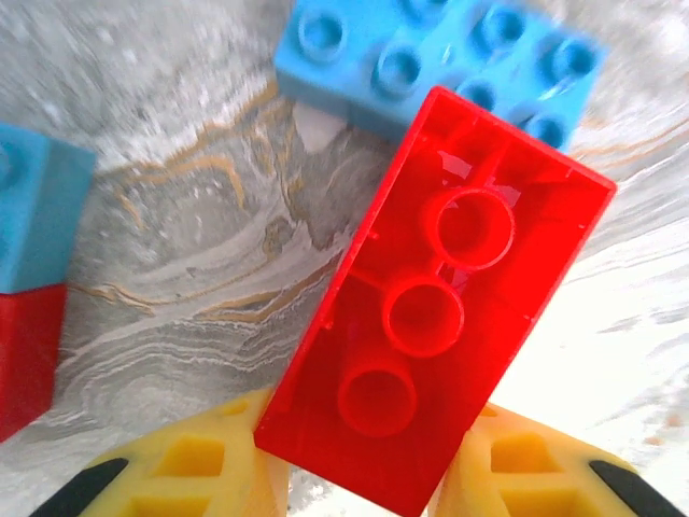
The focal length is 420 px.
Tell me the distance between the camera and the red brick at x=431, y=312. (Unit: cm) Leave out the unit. 7.2
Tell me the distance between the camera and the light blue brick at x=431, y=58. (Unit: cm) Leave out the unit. 8.5
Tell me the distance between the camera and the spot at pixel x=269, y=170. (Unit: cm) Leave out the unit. 10.2
